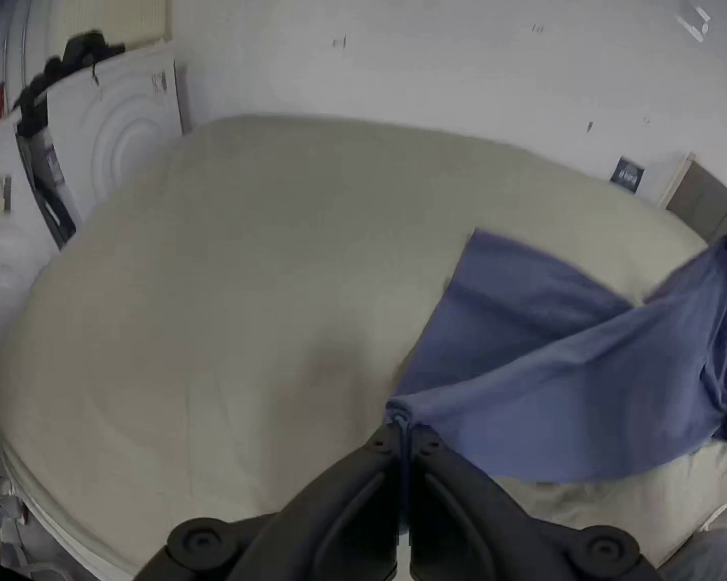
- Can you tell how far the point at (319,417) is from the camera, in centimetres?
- around 22.7 centimetres
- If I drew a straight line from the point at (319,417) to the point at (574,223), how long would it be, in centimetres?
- around 60.9 centimetres
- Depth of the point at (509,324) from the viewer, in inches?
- around 11.3 inches
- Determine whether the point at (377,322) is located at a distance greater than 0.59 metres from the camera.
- no
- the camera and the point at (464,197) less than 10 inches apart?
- no
